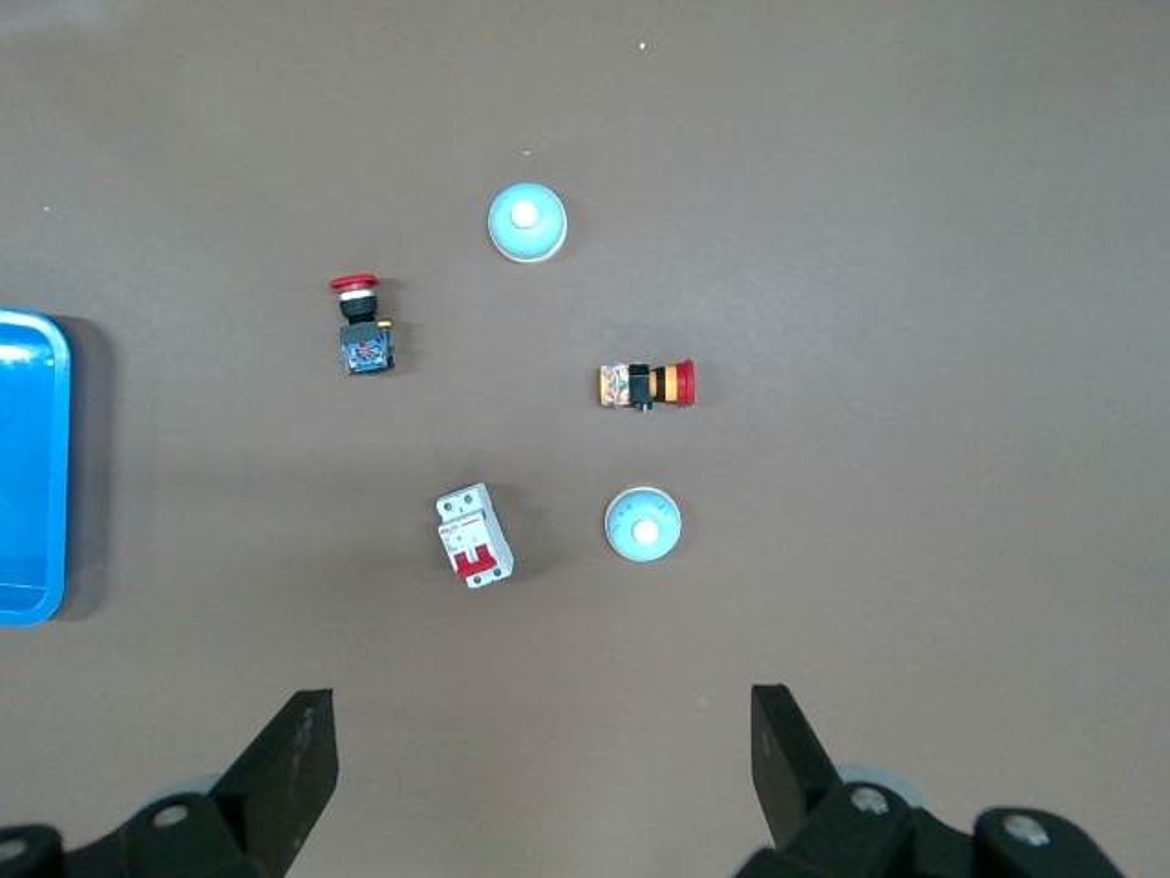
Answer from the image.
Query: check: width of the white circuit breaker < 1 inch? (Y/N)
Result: N
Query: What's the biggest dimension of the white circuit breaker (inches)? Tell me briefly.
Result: Along its longest axis, the white circuit breaker measures 3.0 inches.
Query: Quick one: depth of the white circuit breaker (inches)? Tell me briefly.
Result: In camera coordinates, the white circuit breaker has a depth of 21.5 inches.
